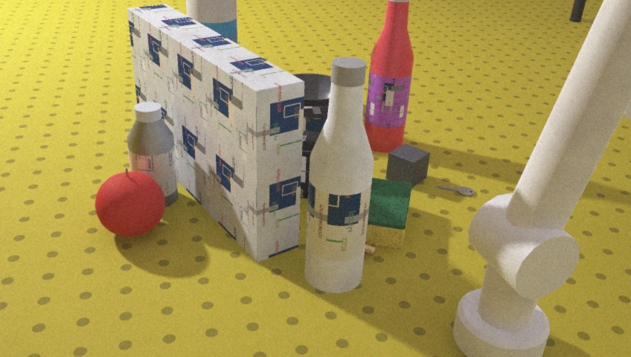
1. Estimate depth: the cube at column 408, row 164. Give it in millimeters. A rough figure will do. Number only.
794
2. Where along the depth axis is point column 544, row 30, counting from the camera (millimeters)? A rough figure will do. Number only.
1532
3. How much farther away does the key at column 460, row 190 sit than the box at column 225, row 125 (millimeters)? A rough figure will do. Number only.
172
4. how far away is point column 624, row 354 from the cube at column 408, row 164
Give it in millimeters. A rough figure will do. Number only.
336
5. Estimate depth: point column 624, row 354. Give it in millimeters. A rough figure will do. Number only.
560
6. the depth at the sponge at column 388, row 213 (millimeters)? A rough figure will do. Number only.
690
